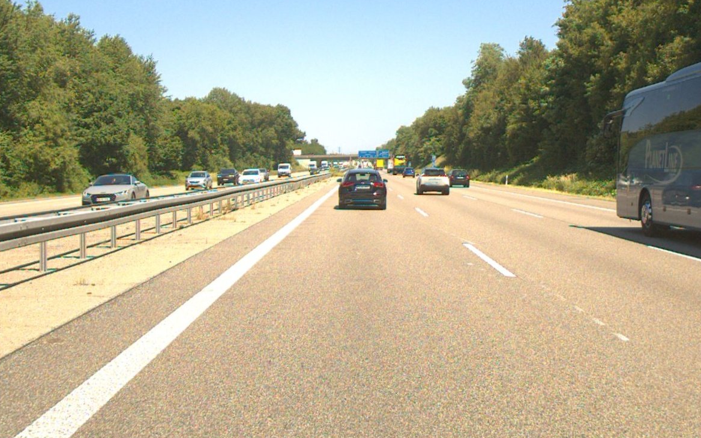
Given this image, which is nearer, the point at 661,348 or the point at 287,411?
the point at 287,411

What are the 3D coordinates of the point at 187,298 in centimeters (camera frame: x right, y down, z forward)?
(-179, 83, 1083)

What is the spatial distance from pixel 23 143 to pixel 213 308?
73.9 m

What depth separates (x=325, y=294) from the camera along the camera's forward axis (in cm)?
1135

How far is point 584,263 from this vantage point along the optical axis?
15247 millimetres

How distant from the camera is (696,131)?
19289 mm

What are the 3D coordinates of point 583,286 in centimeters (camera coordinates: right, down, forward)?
(297, 82, 1234)

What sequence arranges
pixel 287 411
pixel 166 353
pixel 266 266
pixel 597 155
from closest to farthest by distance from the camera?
pixel 287 411 → pixel 166 353 → pixel 266 266 → pixel 597 155

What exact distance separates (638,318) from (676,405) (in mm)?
3635

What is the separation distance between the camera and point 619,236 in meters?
21.5

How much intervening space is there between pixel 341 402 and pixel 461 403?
0.77 meters

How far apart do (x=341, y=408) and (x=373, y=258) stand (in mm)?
9754

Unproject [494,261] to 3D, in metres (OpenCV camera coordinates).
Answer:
(2.28, 0.64, 15.36)

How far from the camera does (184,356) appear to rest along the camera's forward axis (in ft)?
25.4

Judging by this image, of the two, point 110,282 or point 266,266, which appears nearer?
point 110,282

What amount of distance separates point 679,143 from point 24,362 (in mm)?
16089

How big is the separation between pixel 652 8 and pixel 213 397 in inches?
2347

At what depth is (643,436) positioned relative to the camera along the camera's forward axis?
5478 mm

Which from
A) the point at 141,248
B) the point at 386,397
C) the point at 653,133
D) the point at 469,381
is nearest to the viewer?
the point at 386,397

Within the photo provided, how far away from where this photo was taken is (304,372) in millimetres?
7063

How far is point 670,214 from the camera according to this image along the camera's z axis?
21.1 metres

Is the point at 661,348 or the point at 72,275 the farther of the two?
the point at 72,275

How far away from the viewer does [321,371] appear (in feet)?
23.5
